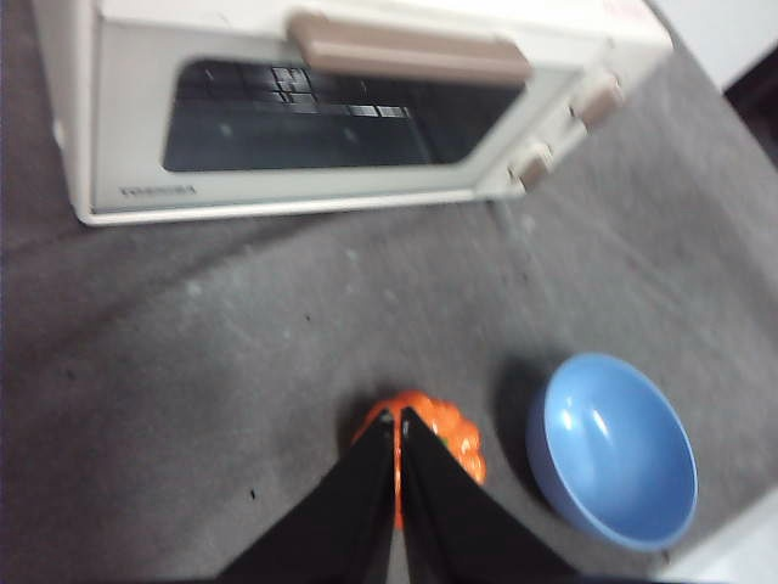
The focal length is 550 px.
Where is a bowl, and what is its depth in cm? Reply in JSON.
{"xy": [609, 449], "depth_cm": 45.1}
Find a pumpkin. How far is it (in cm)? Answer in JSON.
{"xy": [444, 419], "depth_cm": 35.1}
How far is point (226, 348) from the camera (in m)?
0.36
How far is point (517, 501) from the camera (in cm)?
40.2
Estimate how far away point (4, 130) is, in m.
0.36
